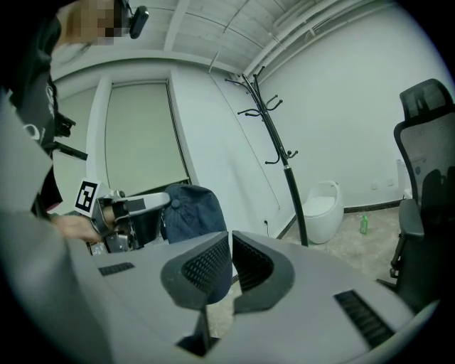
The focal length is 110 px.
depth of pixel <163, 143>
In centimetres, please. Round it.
99
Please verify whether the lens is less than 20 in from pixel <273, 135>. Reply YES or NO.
NO
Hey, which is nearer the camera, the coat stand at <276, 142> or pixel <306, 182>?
coat stand at <276, 142>
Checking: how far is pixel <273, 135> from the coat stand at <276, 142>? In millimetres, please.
49
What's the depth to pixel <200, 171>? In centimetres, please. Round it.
94
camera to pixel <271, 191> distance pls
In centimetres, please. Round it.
138
